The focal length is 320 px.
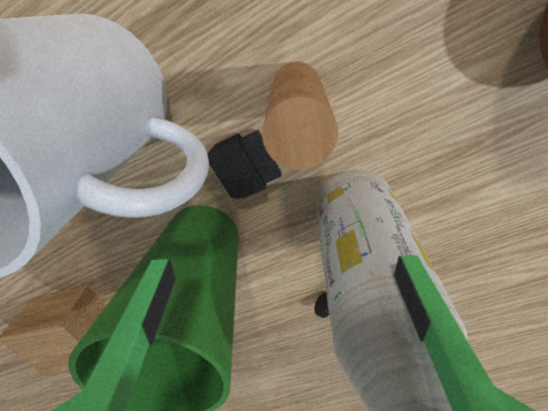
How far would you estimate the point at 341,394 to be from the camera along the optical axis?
1.135 feet

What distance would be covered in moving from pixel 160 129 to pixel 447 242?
20.4cm

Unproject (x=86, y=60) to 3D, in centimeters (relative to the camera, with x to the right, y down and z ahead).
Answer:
(-7.1, -5.5, 12.1)

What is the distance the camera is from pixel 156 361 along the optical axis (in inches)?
7.12

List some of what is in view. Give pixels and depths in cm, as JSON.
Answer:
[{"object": "bottle", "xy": [375, 297], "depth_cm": 11.9}, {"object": "block", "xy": [52, 329], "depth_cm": 24.0}, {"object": "cylinder", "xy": [298, 118], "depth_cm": 11.1}, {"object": "cup", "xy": [183, 321], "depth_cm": 13.5}, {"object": "plug", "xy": [243, 164], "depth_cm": 18.9}, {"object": "mug", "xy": [75, 129], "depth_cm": 10.5}]

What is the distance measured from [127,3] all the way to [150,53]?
0.02m

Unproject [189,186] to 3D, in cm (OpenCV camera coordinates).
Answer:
(-3.3, -0.7, 12.6)

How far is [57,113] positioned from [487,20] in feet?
0.62

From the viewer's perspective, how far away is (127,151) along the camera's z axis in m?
0.14

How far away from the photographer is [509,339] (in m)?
0.29

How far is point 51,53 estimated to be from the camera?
0.11m

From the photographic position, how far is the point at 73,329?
0.806 feet

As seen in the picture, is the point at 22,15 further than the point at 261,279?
No

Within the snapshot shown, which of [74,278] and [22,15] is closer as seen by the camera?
[22,15]

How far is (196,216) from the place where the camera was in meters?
0.21

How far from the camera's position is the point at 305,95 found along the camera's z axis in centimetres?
10.8

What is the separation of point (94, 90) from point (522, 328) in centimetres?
35.5

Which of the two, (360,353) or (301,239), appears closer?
(360,353)
